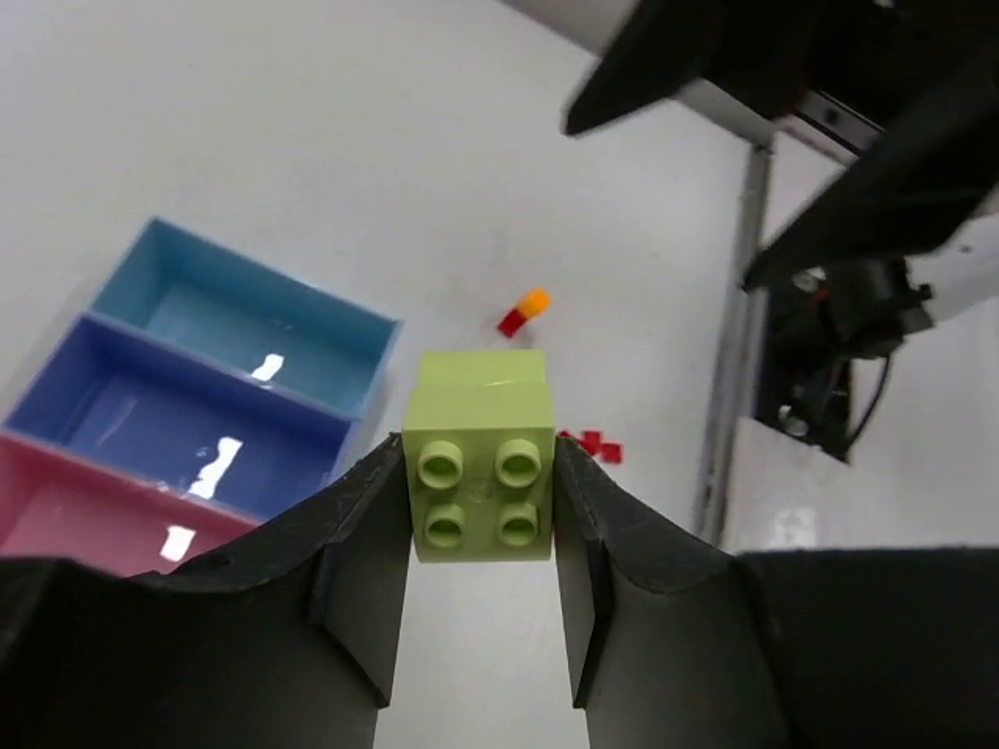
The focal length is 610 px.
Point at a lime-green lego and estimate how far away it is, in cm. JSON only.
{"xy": [479, 414], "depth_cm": 13.1}
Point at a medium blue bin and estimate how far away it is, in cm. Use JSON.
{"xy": [195, 295], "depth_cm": 43.1}
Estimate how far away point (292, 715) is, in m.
0.070
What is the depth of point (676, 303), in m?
0.590
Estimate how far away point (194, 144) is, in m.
0.475
